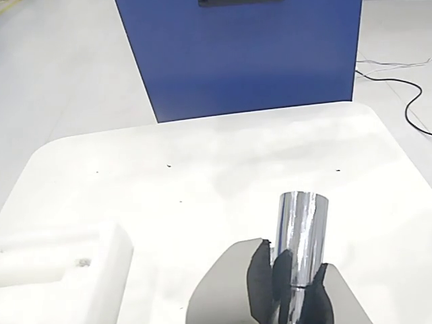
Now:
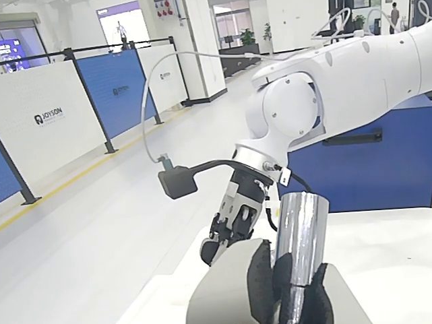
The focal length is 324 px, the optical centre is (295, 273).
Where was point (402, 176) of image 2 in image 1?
[316, 57]
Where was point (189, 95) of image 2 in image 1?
out of view
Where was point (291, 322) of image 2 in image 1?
moved
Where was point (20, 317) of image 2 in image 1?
out of view
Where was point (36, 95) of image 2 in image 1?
out of view
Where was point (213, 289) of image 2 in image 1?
moved
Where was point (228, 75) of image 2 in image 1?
out of view
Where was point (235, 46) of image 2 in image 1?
out of view
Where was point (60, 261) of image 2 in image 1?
out of view
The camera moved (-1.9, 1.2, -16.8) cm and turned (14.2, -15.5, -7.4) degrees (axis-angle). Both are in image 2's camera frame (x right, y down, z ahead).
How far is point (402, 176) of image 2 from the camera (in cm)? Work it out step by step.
Match in image 1: (316, 57)
Lens distortion: too large to triangulate
Depth by eye: about 78.5 cm
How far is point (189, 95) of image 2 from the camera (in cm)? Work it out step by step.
Match in image 1: out of view, so can't triangulate
Depth by eye: about 599.6 cm
